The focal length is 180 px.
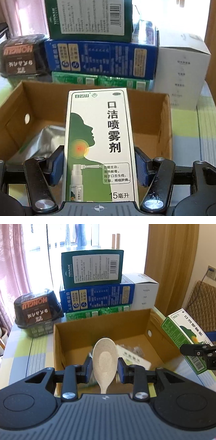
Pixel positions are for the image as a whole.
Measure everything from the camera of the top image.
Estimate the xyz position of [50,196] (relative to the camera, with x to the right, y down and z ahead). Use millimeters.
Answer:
(-21, 33, 62)

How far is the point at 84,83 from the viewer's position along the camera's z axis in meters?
0.46

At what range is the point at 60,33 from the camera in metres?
0.39

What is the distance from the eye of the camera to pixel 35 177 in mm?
74

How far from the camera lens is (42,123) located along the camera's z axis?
446mm

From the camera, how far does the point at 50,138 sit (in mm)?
340

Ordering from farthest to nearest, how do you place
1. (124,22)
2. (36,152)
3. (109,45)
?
(109,45) → (124,22) → (36,152)

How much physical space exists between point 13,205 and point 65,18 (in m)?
0.39

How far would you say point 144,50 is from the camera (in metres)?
0.38

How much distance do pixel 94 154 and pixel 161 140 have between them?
22.4cm

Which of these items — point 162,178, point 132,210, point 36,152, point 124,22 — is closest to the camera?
point 132,210

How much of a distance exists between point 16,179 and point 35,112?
0.38 meters

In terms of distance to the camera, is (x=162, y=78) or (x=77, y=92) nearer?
(x=77, y=92)

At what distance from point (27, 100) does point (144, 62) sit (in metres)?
0.28

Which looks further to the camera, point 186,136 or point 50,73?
point 50,73

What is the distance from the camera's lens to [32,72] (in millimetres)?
471

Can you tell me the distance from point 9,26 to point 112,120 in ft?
4.84

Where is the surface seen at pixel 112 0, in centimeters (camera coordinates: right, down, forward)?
(1.2, -20.9, 31.9)

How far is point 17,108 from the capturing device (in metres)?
0.38

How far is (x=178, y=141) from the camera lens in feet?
1.31

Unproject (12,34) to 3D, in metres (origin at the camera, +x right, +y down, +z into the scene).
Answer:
(-0.752, -0.584, 1.259)

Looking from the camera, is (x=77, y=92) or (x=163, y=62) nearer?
(x=77, y=92)

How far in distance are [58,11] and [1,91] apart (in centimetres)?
36.3
